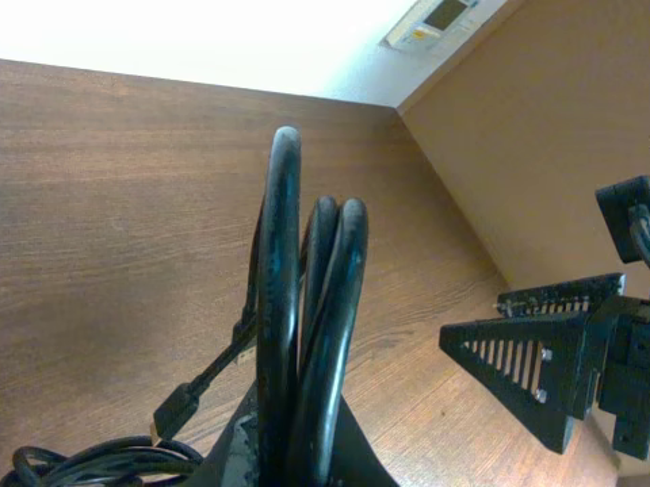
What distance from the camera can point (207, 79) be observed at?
1.923ft

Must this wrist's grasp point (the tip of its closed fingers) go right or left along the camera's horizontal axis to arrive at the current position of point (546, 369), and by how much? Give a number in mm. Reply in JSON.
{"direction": "right", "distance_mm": 112}

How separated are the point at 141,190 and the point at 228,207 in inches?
3.92

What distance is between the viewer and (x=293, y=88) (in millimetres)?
708

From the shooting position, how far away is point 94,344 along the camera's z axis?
33.3cm

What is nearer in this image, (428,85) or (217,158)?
(217,158)

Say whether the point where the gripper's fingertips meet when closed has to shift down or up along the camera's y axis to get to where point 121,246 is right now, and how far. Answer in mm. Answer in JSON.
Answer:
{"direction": "up", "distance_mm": 31}

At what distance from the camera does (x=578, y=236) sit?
2.644 ft

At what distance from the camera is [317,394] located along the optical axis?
7.0cm

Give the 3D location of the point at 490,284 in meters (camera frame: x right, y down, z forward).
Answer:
(0.308, 0.077, 0.835)

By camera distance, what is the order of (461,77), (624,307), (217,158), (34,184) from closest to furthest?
(624,307)
(34,184)
(217,158)
(461,77)

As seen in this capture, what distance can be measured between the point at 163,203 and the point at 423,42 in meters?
0.561

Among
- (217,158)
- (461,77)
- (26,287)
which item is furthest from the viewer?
(461,77)

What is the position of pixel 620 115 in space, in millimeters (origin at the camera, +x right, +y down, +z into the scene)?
(487, -211, 745)

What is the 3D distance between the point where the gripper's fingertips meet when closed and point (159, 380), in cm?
29.8

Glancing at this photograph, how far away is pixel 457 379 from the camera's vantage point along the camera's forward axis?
2.014ft

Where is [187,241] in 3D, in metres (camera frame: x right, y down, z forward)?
(-0.140, -0.002, 0.439)

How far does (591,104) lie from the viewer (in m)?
0.769

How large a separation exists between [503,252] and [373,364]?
1.610 feet

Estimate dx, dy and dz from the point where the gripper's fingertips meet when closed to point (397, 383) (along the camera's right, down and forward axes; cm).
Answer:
(9.2, 13.5, 43.9)

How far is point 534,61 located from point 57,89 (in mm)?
778

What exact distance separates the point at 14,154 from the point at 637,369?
0.463m

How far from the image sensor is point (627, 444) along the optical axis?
209mm

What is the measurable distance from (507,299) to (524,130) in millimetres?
614

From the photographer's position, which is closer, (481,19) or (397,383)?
(397,383)

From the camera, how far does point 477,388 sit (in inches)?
24.93

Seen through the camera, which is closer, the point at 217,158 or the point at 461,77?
the point at 217,158
